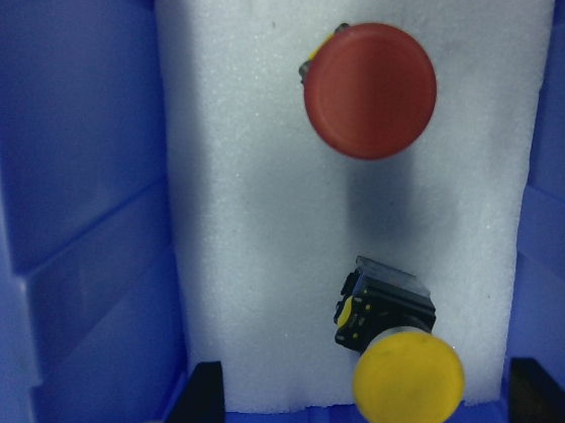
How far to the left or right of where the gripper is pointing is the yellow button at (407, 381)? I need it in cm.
1.5 cm right.
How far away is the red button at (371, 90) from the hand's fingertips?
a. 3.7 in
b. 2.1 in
a.
